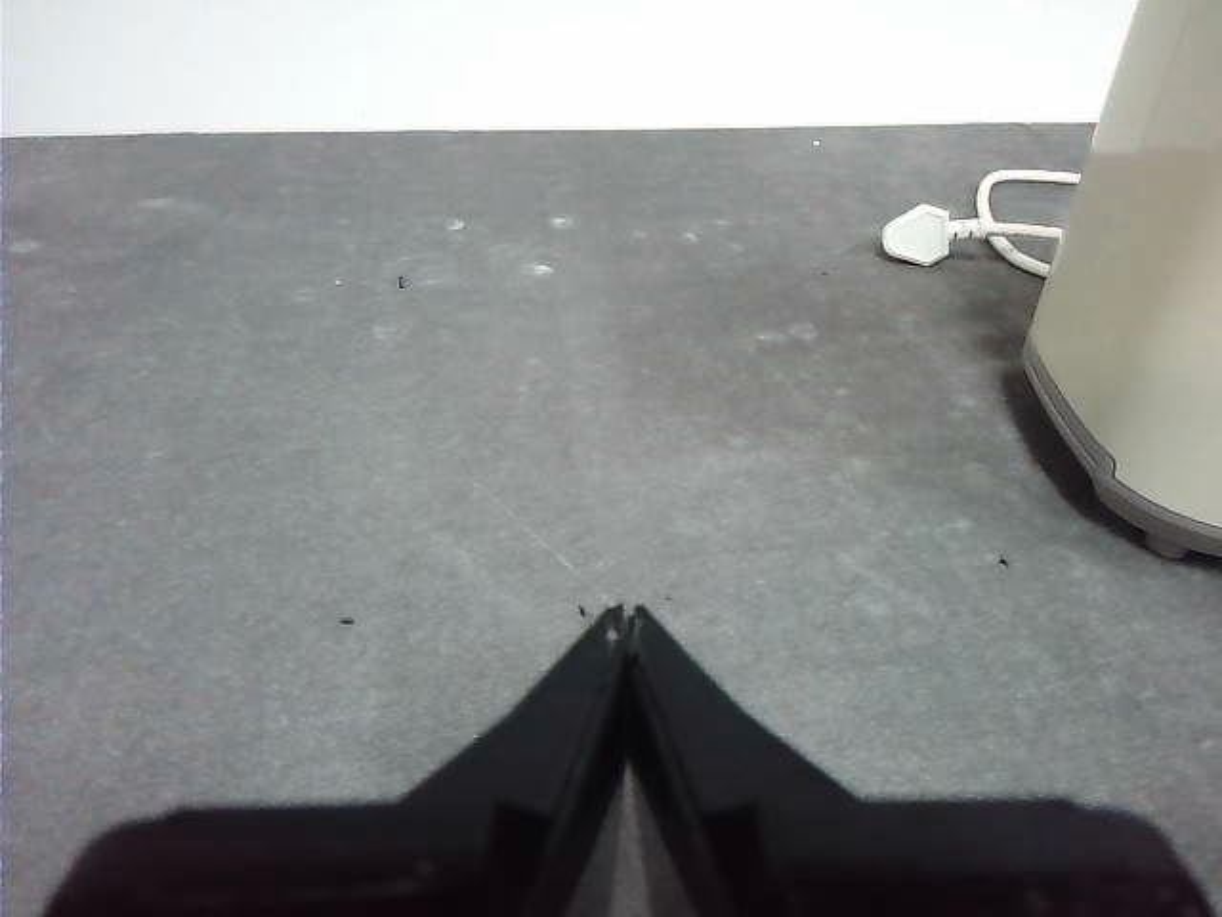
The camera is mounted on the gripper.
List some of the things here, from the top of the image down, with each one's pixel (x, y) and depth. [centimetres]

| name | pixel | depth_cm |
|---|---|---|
| white power plug | [921, 235] | 50.8 |
| beige plastic appliance | [1123, 346] | 29.5 |

